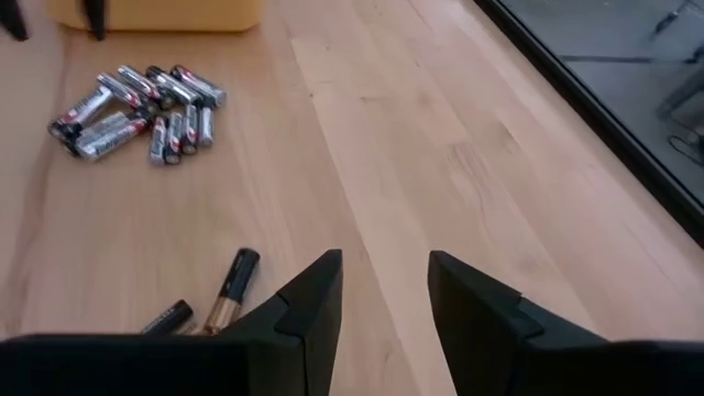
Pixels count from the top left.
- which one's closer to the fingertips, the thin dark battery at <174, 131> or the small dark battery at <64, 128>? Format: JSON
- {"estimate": "thin dark battery"}
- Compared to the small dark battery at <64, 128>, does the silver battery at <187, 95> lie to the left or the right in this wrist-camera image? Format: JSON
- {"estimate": "right"}
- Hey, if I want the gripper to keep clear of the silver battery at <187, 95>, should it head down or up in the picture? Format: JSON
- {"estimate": "down"}
